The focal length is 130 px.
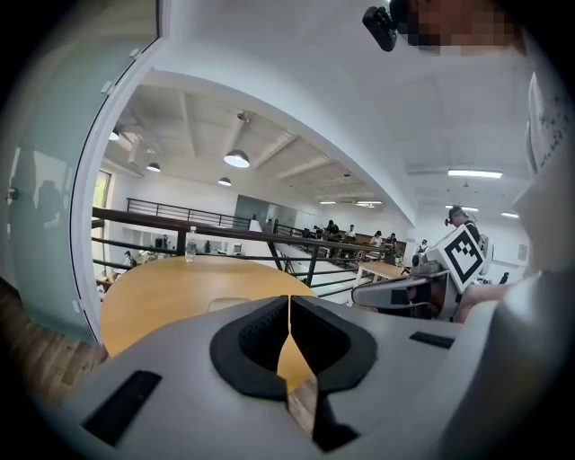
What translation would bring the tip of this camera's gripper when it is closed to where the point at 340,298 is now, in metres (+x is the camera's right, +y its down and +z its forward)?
(0.858, 1.084, 1.862)

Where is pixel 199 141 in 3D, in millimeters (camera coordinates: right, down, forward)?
(-3339, -3302, 4069)

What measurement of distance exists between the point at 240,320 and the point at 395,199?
3898 mm

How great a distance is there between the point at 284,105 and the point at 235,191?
619.5cm

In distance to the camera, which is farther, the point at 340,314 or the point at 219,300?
the point at 219,300

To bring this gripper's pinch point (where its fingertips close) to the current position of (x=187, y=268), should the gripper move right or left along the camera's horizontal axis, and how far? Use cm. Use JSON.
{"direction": "left", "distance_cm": 59.5}

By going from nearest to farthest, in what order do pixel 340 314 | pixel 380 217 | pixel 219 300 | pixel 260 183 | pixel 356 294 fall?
pixel 340 314, pixel 356 294, pixel 219 300, pixel 380 217, pixel 260 183

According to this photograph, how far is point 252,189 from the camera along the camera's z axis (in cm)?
674.4

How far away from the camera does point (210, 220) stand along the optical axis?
615.6 centimetres

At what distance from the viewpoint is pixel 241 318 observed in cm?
6.3

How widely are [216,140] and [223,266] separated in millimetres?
5223

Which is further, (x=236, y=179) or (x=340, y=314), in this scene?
(x=236, y=179)

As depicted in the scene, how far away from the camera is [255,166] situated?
236.60 inches

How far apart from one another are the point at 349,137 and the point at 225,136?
4186 millimetres

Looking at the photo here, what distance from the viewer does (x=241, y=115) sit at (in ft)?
6.667

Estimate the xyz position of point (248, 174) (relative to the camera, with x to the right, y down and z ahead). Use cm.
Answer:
(-198.8, -275.6, 650.7)

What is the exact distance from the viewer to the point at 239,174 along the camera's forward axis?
6.270 meters

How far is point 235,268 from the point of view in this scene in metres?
0.868

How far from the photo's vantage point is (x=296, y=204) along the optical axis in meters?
7.590

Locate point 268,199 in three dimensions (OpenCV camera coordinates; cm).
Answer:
(-103.6, -160.1, 715.4)

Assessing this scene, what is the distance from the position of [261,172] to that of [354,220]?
208.06 inches

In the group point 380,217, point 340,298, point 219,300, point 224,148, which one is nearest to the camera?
point 219,300

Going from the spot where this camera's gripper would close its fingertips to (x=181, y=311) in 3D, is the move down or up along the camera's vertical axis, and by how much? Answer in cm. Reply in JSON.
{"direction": "down", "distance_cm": 23.8}

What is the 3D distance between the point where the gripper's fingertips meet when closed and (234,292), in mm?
598

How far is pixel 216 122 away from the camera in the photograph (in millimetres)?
3157

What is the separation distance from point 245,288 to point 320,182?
6.345 metres
